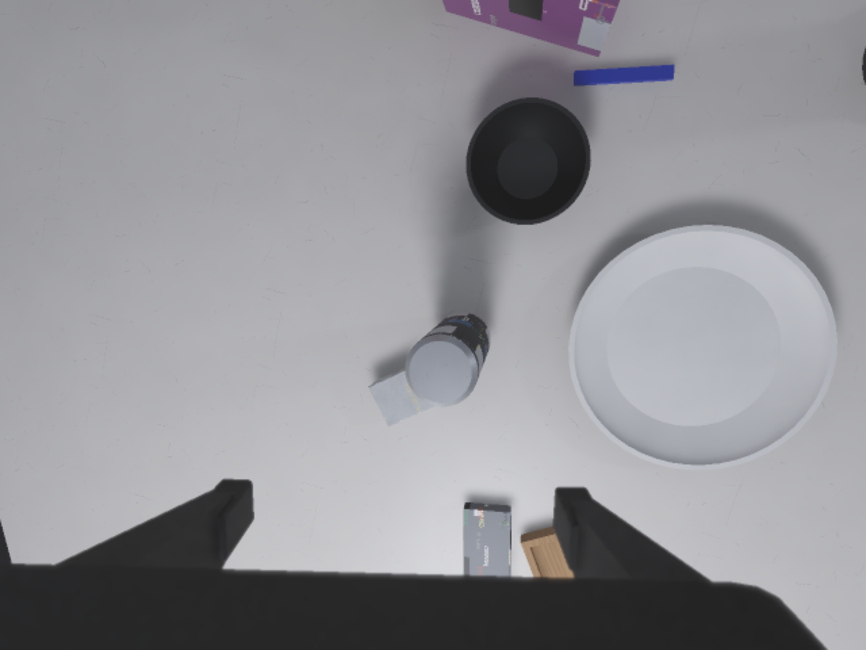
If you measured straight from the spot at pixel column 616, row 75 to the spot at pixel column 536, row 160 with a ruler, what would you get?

92 millimeters

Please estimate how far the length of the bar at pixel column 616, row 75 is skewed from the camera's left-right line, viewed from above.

0°

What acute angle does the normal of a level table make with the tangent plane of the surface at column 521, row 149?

90°

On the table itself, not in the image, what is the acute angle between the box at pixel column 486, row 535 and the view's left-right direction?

89°

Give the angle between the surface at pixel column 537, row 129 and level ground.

51°

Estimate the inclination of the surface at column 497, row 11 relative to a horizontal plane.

90°

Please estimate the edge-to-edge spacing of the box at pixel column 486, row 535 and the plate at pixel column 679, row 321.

119 millimeters

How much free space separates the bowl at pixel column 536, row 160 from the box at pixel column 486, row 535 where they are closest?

272 millimeters

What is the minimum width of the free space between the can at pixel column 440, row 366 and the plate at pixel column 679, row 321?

70 millimeters

